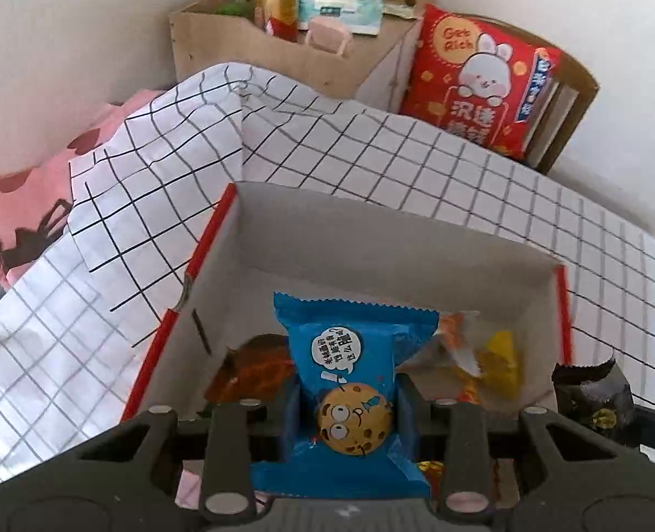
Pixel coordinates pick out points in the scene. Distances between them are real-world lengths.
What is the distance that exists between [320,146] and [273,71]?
174 mm

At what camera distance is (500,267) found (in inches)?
12.47

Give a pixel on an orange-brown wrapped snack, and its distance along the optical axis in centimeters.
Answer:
[254,371], 26.3 centimeters

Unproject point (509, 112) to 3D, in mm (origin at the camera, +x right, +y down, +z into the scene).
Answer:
(444, -387, 893)

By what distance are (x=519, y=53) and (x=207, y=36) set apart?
2.314ft

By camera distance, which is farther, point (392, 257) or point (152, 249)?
point (152, 249)

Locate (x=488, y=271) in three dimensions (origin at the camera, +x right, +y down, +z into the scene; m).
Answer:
(0.134, 0.004, 0.324)

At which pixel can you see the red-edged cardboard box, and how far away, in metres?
[461, 244], 0.311 metres

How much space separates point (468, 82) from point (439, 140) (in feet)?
1.530

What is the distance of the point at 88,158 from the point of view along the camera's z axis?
0.466m

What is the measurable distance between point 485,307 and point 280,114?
352 millimetres

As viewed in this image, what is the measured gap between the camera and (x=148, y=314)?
355 millimetres

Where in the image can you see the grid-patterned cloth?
[597, 226]

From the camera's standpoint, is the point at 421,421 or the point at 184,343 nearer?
the point at 421,421

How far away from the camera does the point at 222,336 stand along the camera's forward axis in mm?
346

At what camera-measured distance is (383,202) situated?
45.9cm

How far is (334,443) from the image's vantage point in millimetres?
116

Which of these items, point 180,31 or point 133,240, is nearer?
point 133,240

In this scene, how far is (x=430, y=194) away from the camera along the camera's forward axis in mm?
474

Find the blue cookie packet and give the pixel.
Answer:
[352,352]

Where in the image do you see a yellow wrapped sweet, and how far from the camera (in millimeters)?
[503, 361], 311 millimeters

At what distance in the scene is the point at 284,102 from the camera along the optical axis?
561 millimetres
